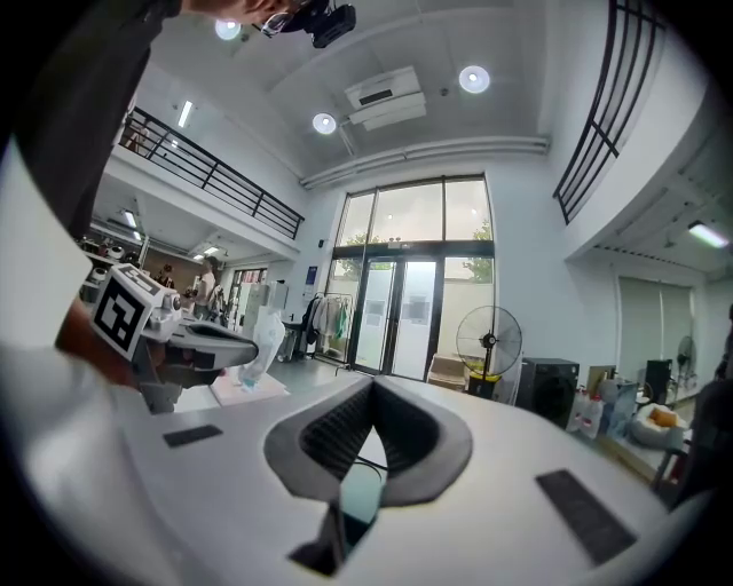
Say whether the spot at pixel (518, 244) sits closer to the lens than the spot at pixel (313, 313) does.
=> Yep.
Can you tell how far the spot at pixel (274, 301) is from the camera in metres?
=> About 4.20 m.
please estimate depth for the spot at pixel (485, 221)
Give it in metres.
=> About 3.01 m.
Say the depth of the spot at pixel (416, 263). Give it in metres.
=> About 3.42 m.
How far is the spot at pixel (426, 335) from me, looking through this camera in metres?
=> About 3.05 m.
